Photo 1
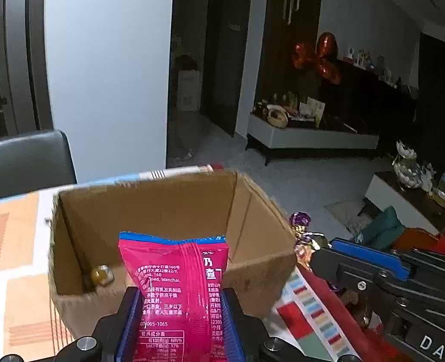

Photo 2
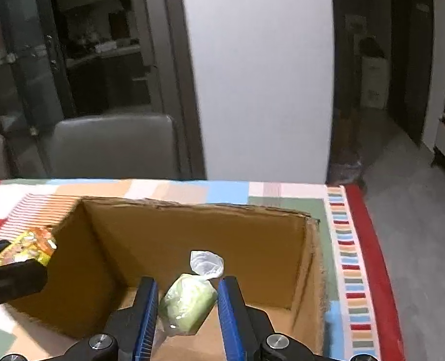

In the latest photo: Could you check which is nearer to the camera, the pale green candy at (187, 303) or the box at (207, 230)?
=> pale green candy
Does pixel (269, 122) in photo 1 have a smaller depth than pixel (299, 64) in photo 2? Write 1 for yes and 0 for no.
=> 0
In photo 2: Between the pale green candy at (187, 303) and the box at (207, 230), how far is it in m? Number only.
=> 0.16
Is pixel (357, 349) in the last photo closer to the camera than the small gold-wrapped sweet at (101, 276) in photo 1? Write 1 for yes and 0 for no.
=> 1
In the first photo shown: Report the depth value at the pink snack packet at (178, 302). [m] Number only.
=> 0.10
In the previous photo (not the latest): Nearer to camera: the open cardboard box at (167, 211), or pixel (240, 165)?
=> open cardboard box at (167, 211)
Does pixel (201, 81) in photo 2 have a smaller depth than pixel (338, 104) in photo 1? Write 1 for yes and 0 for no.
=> 1
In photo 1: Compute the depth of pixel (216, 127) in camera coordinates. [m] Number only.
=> 3.13
